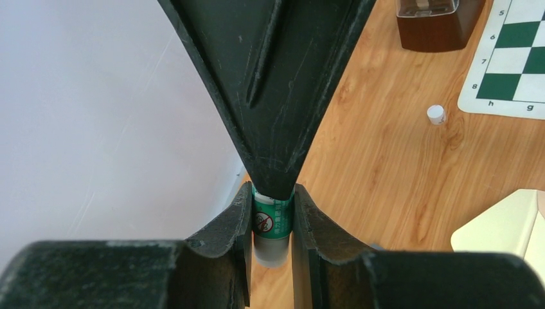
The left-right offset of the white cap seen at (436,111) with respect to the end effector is 210 mm right.
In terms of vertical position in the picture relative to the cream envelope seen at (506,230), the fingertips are further up.
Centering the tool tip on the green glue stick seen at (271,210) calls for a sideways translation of 1 mm left.
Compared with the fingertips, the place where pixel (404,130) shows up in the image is higher.
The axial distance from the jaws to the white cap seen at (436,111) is 197 mm.
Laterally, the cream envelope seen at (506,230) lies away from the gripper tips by 247 mm right.
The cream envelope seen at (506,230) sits 295 mm from the camera.
